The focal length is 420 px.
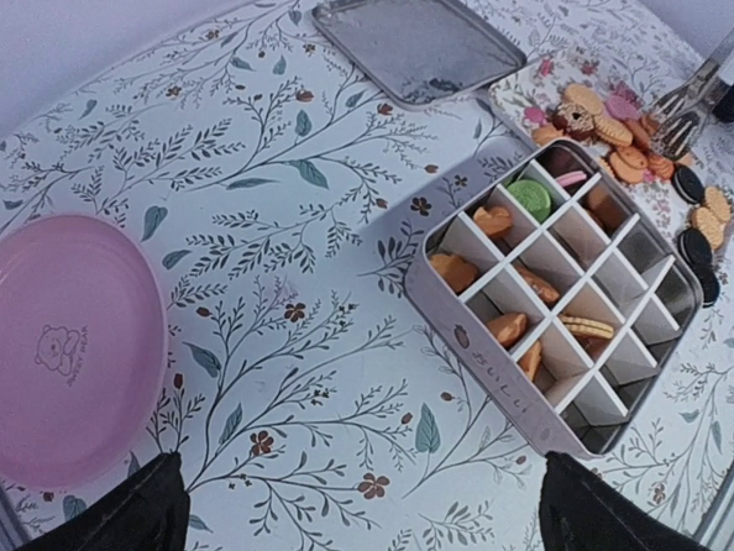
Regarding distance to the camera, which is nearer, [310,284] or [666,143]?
[310,284]

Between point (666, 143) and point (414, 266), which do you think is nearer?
point (414, 266)

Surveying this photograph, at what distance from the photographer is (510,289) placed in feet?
0.852

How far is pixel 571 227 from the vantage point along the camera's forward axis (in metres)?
0.293

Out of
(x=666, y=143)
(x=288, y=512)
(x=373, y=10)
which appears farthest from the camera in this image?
(x=373, y=10)

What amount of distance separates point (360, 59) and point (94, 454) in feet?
1.325

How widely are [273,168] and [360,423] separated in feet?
0.668

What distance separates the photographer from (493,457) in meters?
0.259

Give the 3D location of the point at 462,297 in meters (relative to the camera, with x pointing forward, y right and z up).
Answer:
(0.244, 0.056, -0.013)

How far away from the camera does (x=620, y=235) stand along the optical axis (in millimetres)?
278

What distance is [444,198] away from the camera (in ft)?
1.085

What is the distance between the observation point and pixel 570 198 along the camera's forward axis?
0.285 meters

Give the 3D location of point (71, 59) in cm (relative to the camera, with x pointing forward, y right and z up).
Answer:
(32.2, -30.6, 22.3)

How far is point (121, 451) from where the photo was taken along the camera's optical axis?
0.222 m

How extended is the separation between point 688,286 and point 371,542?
30.3cm

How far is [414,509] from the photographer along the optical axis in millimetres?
241

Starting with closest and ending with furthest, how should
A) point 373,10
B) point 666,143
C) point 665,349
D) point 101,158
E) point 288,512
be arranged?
point 288,512, point 665,349, point 101,158, point 666,143, point 373,10

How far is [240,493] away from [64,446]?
0.130m

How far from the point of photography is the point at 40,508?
203mm

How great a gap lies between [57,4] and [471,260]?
0.438 meters

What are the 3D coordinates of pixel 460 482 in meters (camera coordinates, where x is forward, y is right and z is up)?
(0.251, 0.062, -0.136)

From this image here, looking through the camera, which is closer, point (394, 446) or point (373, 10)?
point (394, 446)
